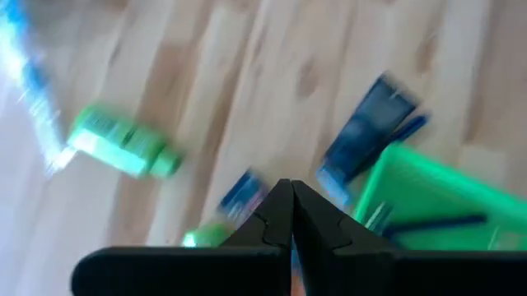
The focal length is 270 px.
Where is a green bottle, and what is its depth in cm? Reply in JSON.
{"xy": [127, 145], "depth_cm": 23.6}
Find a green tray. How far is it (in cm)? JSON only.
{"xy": [429, 192], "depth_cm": 24.7}
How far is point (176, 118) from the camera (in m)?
0.26
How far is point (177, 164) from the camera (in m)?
0.25
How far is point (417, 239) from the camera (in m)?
0.25
